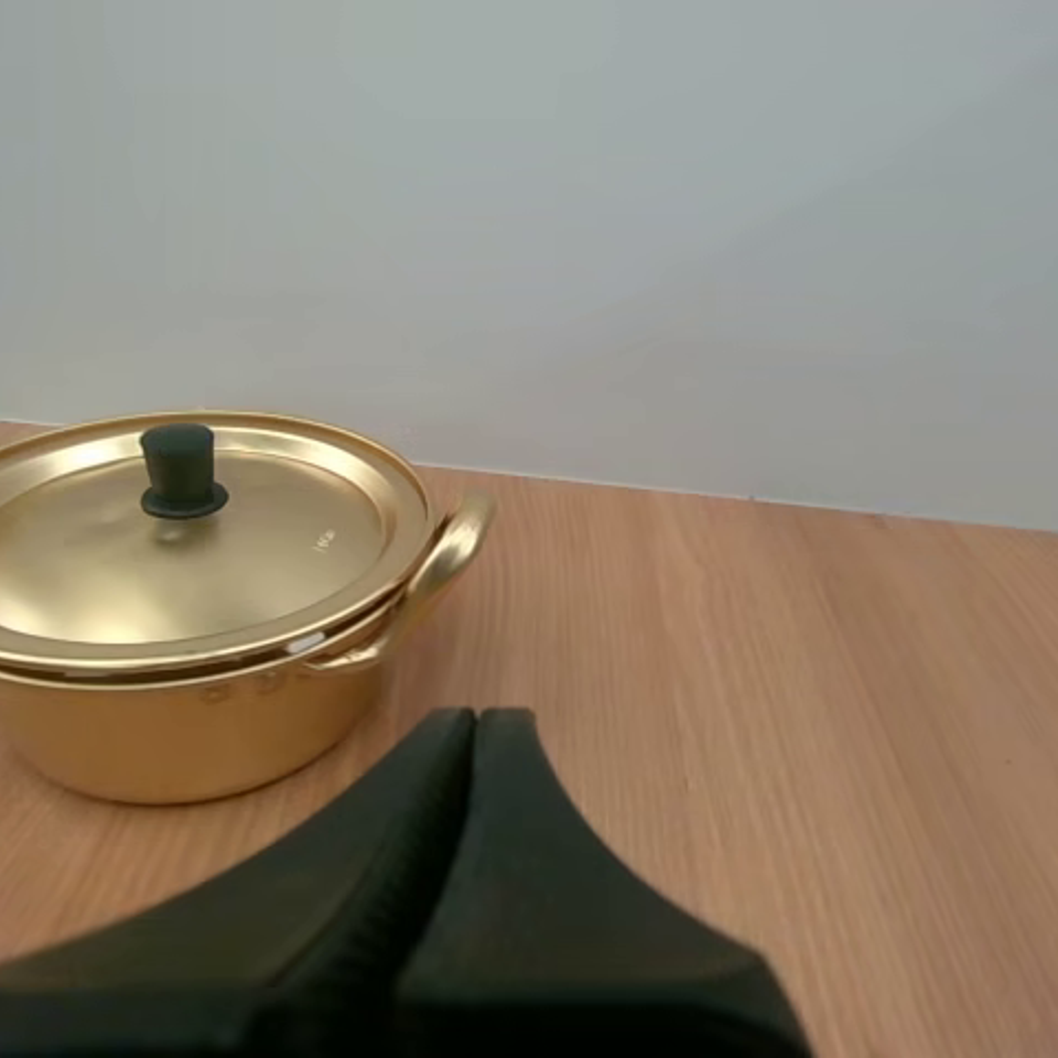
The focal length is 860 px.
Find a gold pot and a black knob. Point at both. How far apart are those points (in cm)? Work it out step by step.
Gold pot: pixel (162, 598), depth ≈ 24.5 cm
Black knob: pixel (179, 470), depth ≈ 27.7 cm
Difference in the image plane ≈ 4.0 cm
Depth difference = 27.7 - 24.5 = 3.2 cm
Straight-line distance = √(difference in the image plane² + depth difference²) = √(4.0² + 3.2²) = 5.1 cm
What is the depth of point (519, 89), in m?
0.397
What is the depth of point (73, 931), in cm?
23.6
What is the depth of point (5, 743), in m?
0.292
